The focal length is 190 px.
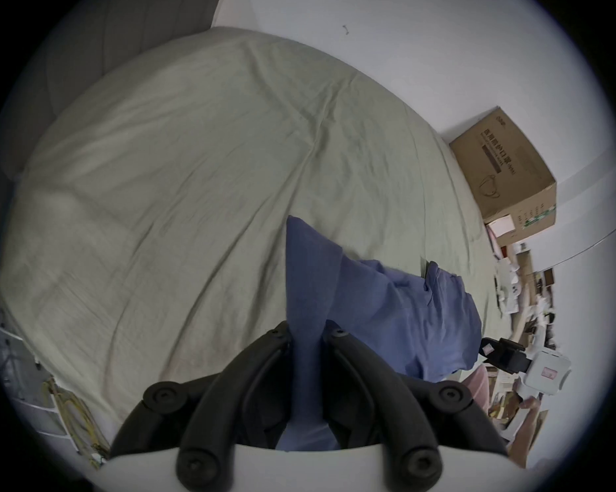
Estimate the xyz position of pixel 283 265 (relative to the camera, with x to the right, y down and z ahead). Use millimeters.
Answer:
(-23, 18, 174)

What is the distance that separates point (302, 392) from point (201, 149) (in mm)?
241

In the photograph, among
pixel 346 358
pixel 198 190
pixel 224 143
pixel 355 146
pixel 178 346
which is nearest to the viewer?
pixel 346 358

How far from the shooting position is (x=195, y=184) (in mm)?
161

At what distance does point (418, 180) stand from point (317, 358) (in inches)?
17.08

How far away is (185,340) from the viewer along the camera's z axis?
11.7 centimetres

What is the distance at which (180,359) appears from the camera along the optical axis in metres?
0.109

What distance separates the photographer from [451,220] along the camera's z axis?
1.297ft

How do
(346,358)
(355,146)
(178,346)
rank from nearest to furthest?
(346,358), (178,346), (355,146)

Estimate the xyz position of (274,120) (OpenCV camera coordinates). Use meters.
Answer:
(-0.049, -0.184, 0.234)

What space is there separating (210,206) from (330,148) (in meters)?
0.197

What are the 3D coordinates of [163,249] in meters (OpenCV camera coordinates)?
(-0.125, 0.003, 0.131)

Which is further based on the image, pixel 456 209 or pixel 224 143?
pixel 456 209

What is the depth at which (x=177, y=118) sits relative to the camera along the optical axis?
17.0 cm

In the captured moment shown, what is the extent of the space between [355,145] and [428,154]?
0.402 m

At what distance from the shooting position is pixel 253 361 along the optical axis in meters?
0.067

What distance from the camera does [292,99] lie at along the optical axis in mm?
273

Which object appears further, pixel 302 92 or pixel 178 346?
pixel 302 92

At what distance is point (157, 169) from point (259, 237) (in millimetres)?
138

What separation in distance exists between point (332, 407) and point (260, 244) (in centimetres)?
14.2

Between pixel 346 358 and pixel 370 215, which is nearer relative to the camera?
pixel 346 358

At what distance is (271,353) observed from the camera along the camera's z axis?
0.073 m

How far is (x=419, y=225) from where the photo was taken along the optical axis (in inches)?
11.95
